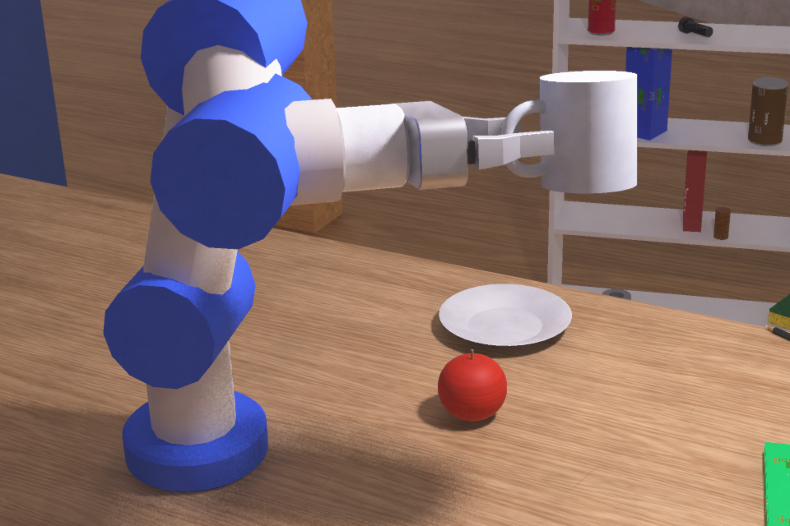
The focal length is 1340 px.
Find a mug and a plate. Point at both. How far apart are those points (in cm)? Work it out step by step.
Mug: pixel (584, 131), depth ≈ 102.1 cm
Plate: pixel (505, 315), depth ≈ 148.5 cm
Gap in the image plane ≈ 15.9 cm
Depth gap = 148.5 - 102.1 = 46.4 cm
Total distance = √(gap in the image plane² + depth gap²) = √(15.9² + 46.4²) = 49.0 cm
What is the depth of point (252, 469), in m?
1.225
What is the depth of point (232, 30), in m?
1.010
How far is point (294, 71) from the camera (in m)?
3.143
